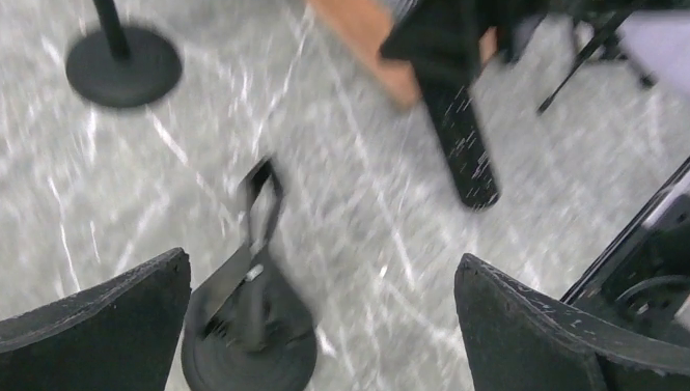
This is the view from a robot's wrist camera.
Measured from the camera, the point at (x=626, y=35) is 67 centimeters away.
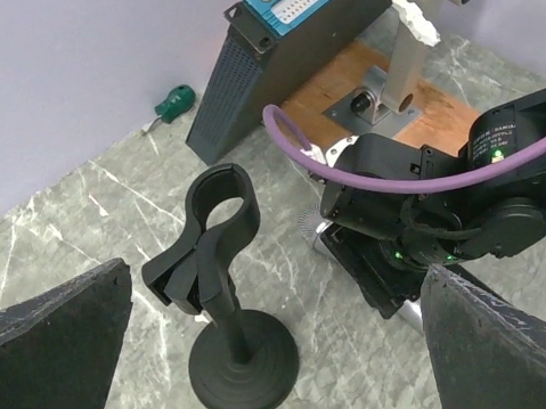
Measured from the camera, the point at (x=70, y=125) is 63 centimeters away.
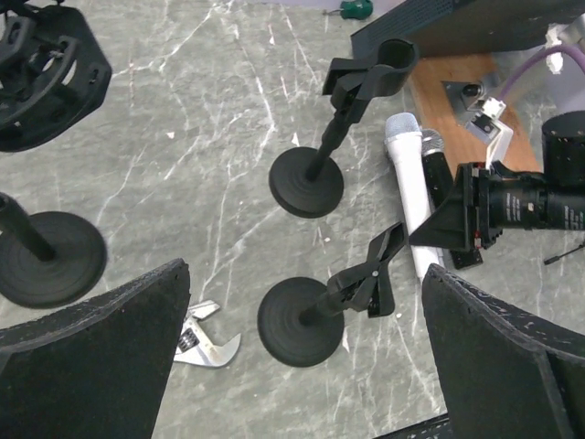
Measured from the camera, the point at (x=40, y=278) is 43 centimeters away.
